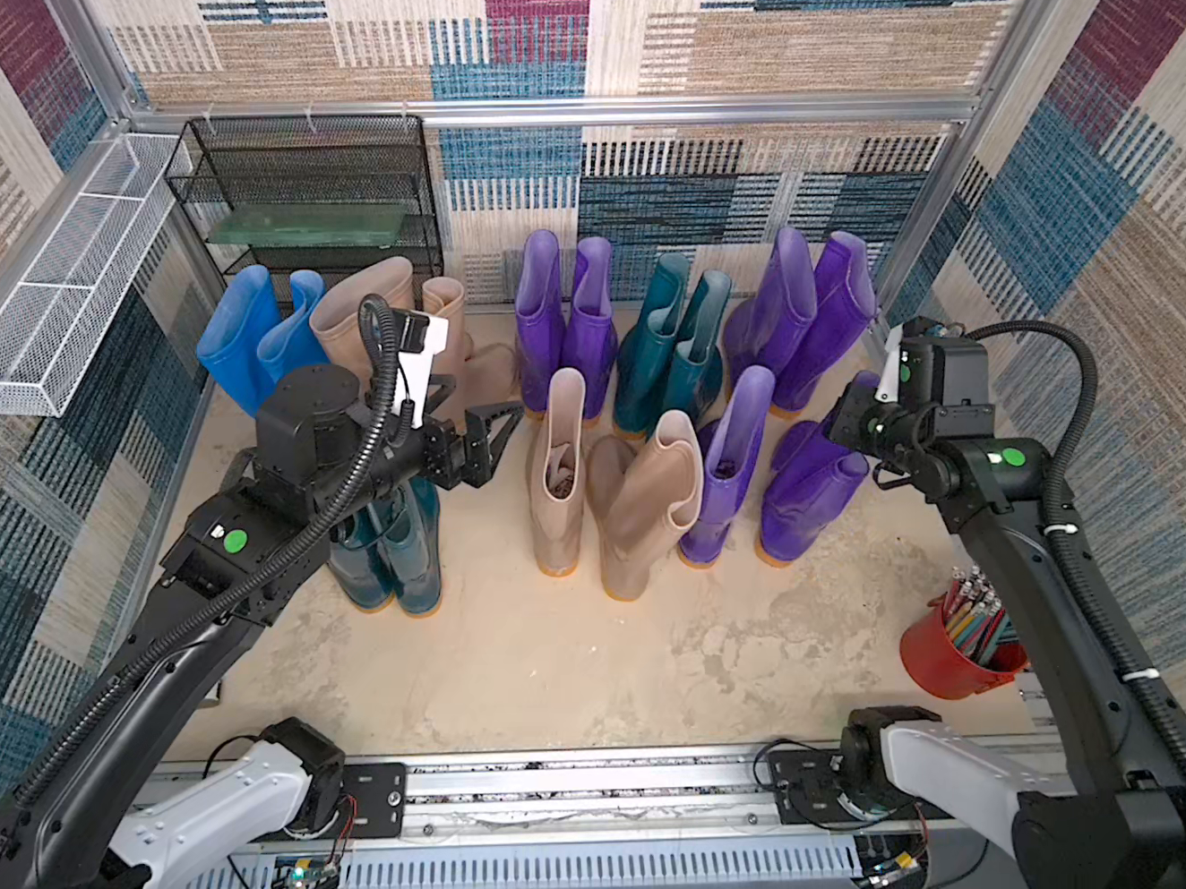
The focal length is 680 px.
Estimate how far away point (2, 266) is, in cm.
73.5
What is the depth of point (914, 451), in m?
0.55
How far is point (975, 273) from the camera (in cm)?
101.3
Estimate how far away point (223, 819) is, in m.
0.54
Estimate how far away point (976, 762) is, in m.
0.55
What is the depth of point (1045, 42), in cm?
86.8
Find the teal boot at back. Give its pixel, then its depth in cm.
(643, 352), 86.5 cm
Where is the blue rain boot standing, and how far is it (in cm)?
(241, 320), 84.2 cm
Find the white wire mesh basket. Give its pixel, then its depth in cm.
(32, 355), 72.0 cm
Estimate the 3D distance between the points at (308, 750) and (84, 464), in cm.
47.9
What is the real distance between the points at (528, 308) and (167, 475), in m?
0.64
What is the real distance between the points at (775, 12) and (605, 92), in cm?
23.5
